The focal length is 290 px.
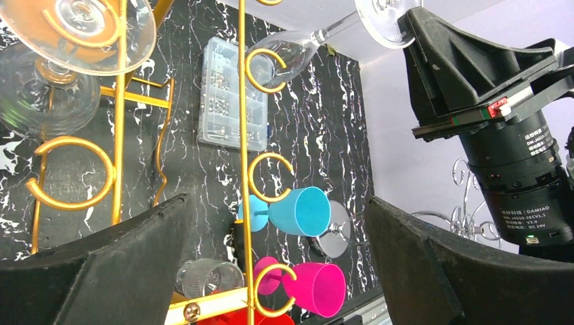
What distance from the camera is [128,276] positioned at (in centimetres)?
8.7

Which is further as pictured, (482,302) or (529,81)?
(529,81)

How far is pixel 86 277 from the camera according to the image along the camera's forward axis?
0.068 m

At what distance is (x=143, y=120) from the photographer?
481 millimetres

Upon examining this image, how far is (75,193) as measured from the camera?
40.5 centimetres

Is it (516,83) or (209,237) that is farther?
(209,237)

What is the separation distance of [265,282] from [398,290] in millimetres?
526

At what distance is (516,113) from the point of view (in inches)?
7.55

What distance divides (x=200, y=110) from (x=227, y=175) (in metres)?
0.132

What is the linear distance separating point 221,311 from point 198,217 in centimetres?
36.8

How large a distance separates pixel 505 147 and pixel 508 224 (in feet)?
0.223

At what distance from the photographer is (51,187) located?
1.273ft

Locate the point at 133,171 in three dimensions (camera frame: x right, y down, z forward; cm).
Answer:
(-23.4, 1.0, 46.0)

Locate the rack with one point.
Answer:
(241, 135)

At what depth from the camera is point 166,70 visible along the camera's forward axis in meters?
0.520

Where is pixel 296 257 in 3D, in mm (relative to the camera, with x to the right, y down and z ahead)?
(32, 208, 660)

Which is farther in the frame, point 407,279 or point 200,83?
point 200,83

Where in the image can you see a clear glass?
[41,95]

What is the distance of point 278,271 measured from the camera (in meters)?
0.607
